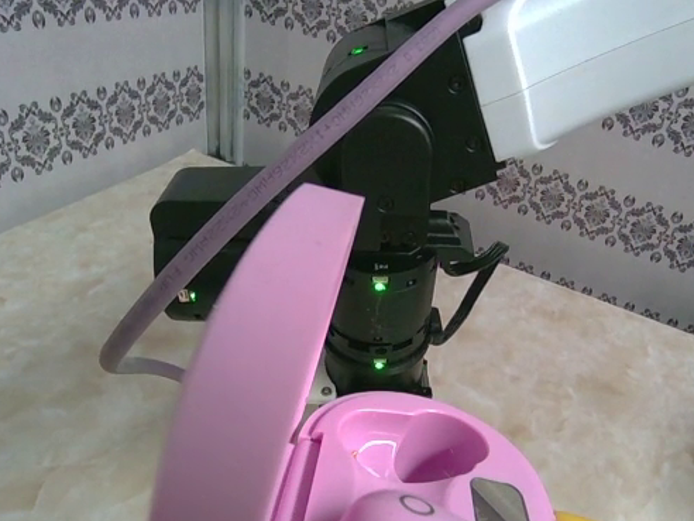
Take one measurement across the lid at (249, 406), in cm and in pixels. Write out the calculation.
Actual size ≈ 1.1 cm
Opposite edges: (182, 386), (297, 421)
Size in pixels = √((297 - 182)² + (421 - 386)²) = 120 px
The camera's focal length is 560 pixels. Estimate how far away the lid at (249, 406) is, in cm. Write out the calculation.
Depth = focal length × actual size / size in pixels = 560 × 1.1 / 120 = 5.1 cm
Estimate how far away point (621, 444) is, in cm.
48.8
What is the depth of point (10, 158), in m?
0.536
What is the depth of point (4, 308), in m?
0.461
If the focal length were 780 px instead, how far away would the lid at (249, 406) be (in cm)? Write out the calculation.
Depth = focal length × actual size / size in pixels = 780 × 1.1 / 120 = 7.2 cm
